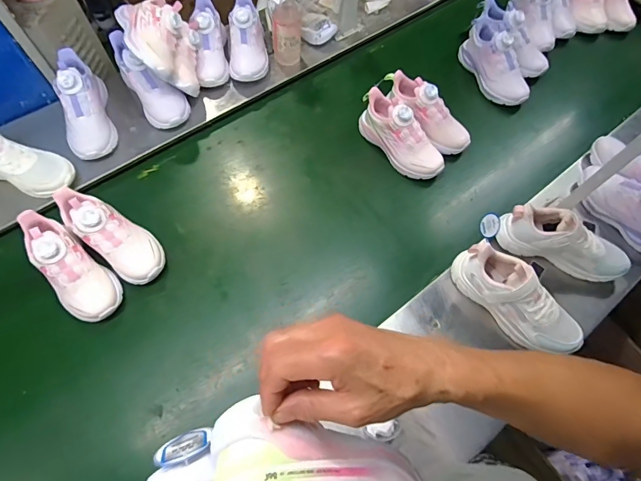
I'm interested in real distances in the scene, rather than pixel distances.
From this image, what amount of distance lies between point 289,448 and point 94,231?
0.557 metres

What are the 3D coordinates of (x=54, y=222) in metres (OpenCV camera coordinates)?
(-0.469, -0.034, 0.698)

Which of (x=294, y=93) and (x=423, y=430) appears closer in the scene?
(x=423, y=430)

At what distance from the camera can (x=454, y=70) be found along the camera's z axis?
99.4 cm

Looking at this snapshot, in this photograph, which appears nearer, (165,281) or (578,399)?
(578,399)

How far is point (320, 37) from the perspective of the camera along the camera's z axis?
949 mm

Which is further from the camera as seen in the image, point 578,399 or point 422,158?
point 422,158

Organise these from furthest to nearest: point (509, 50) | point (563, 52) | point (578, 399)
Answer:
point (563, 52) → point (509, 50) → point (578, 399)

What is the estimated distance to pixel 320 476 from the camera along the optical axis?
0.291 meters

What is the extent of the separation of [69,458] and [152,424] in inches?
5.24

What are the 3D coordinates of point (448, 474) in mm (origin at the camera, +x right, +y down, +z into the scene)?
(161, 291, 489)

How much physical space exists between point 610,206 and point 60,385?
1.071m

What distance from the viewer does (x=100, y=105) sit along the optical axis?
80.9cm

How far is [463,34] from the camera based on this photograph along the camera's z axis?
1.068 metres

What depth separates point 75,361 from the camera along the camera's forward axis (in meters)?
0.693

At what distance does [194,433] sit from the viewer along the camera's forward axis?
0.346 meters

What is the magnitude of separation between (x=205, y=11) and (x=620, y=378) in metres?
0.958

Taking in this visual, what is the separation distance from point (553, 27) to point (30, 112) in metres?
1.312

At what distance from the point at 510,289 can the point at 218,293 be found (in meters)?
0.509

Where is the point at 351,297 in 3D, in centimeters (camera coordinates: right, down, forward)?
(6.0, 10.5, 73.2)

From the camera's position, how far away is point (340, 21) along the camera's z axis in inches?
38.09

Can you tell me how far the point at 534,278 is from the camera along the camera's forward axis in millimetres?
626

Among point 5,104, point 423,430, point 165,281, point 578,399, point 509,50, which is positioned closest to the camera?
point 578,399
